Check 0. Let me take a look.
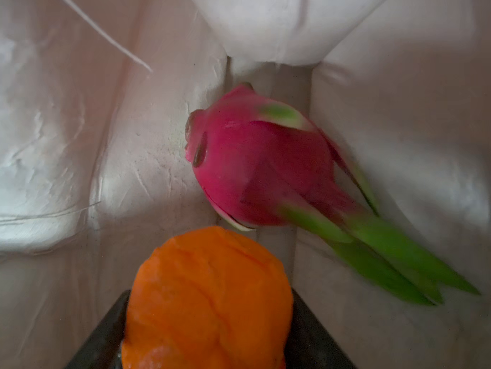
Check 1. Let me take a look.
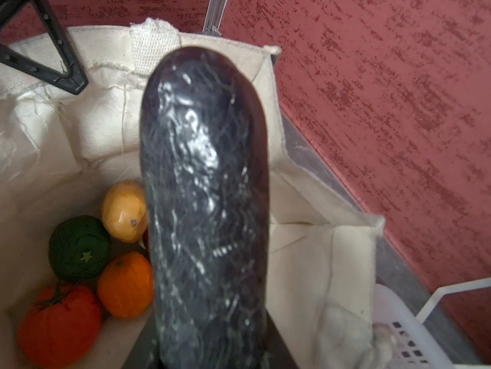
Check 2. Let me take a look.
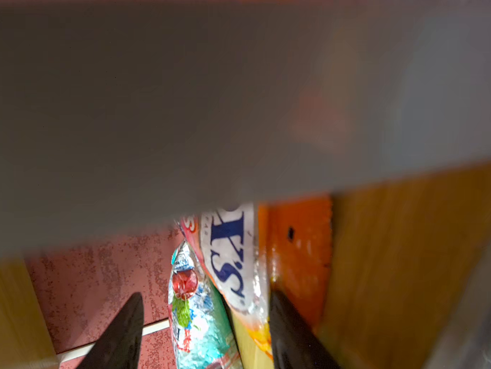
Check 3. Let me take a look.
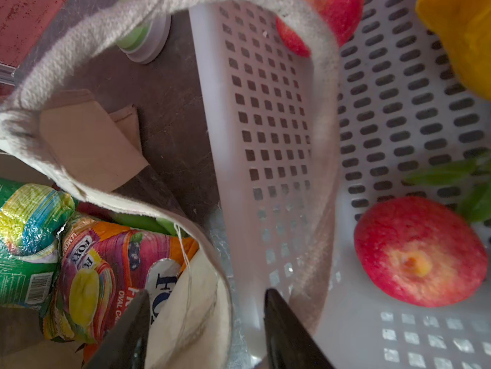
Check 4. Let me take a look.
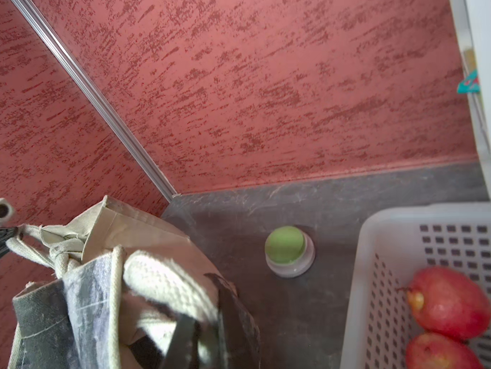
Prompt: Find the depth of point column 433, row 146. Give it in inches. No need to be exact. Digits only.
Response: 19

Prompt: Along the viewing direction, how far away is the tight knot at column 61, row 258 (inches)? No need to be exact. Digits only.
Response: 10

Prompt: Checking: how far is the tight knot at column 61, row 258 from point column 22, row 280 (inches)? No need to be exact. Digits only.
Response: 19

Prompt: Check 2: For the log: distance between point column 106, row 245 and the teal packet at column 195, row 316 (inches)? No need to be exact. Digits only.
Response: 5

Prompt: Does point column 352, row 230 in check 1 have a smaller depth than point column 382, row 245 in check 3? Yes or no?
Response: no

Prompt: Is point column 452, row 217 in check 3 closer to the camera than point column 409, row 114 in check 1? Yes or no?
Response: yes

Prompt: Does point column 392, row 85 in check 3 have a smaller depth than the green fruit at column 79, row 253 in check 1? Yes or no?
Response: yes

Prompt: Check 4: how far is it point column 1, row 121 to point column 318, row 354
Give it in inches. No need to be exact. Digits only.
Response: 32

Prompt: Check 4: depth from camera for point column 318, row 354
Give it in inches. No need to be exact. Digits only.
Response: 13

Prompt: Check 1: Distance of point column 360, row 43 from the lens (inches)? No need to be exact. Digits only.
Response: 18

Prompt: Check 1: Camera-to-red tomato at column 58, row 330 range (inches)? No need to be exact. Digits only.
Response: 8

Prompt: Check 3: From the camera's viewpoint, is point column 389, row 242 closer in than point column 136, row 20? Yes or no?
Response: no

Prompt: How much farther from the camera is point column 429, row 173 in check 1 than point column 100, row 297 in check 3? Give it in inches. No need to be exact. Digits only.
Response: 11

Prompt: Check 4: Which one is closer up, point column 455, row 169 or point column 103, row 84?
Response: point column 455, row 169

